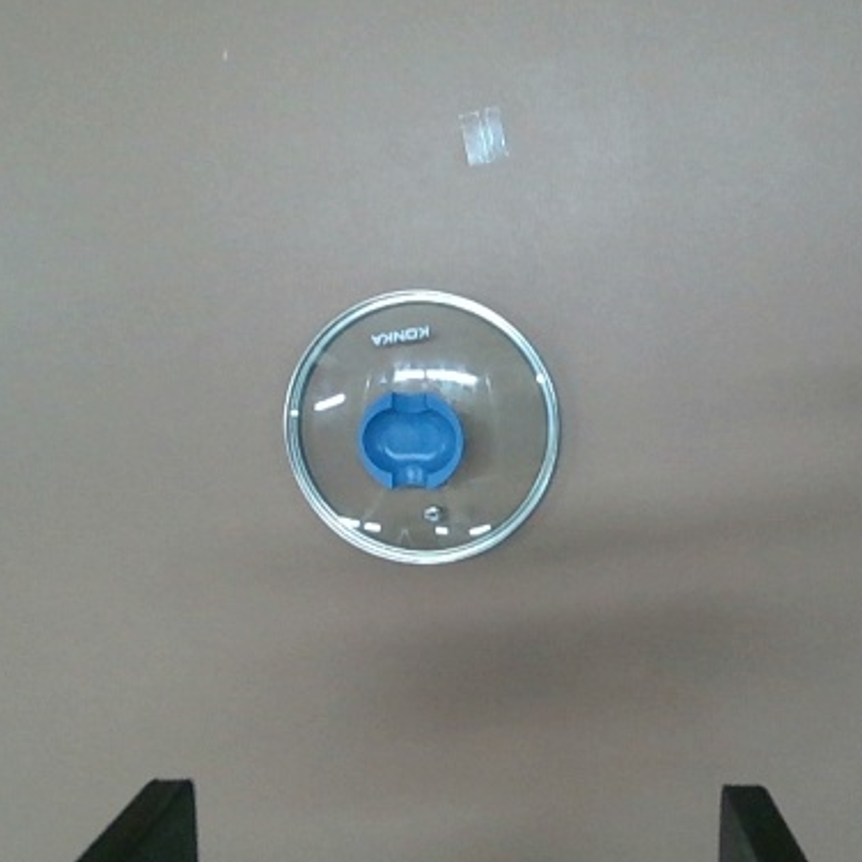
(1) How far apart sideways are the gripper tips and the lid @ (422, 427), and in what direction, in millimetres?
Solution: It comes to 45 millimetres to the left.
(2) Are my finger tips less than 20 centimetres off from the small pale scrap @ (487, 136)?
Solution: no
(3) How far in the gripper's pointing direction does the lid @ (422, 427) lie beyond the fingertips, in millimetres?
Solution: 351 millimetres or so.
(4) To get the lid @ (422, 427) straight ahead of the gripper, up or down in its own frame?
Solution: Move the gripper up.
